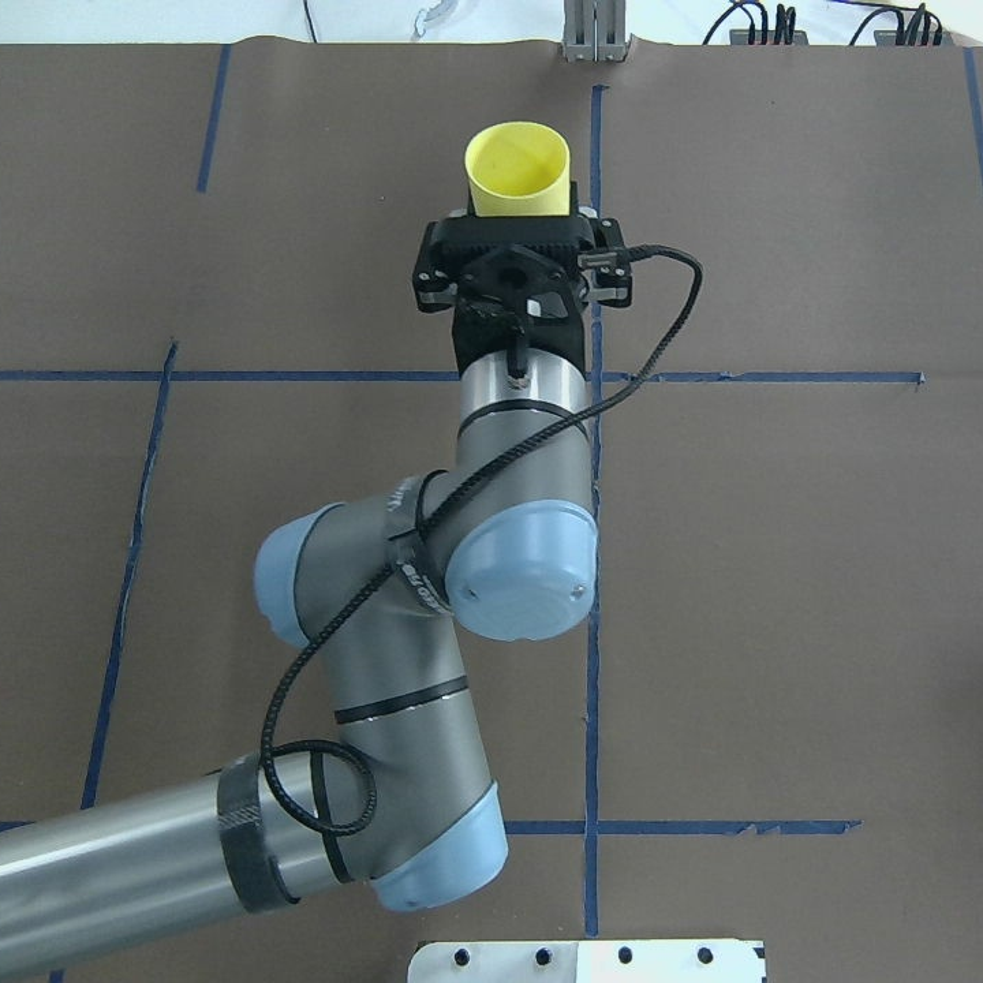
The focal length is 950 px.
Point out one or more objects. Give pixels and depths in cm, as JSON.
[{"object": "aluminium frame post", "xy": [594, 30], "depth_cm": 99.3}]
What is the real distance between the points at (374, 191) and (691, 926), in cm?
74.7
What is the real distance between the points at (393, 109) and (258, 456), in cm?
40.8
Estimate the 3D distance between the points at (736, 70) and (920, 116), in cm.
20.2
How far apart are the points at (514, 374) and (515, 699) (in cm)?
36.0
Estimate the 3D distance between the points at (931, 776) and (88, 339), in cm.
85.2
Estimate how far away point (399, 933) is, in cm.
73.0
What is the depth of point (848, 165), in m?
0.985
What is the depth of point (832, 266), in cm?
94.0
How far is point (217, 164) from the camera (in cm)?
97.3
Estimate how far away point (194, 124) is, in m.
0.995
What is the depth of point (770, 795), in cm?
76.6
